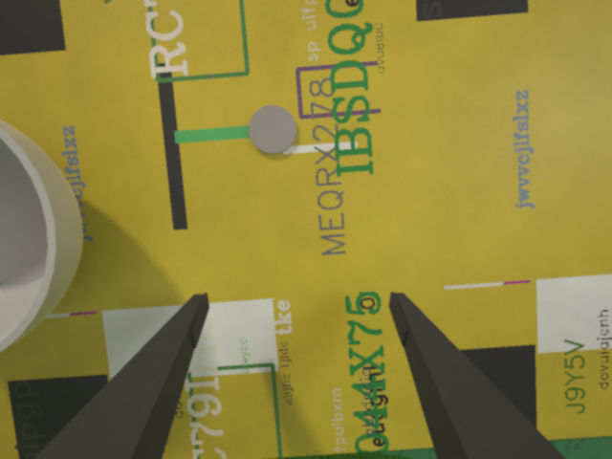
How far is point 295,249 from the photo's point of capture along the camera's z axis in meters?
0.169

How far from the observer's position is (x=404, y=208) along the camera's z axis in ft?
0.549

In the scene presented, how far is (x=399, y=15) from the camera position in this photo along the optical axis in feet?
0.525

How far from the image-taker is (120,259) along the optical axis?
0.559 ft

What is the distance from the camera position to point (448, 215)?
0.549 feet

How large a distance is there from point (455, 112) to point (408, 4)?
0.177 ft

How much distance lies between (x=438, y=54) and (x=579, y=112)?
2.84 inches

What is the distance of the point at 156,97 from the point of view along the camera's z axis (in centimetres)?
16.4

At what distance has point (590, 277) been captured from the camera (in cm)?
16.9

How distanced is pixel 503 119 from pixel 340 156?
7.9 cm

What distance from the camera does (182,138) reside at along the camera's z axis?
165mm

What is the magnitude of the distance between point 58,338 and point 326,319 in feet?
0.443

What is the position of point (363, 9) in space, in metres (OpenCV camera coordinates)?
(0.027, -0.102, 0.160)

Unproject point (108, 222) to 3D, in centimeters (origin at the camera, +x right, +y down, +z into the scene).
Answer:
(-9.7, -0.4, 16.9)

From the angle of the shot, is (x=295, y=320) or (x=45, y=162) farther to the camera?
(x=295, y=320)

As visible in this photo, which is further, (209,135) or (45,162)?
(209,135)
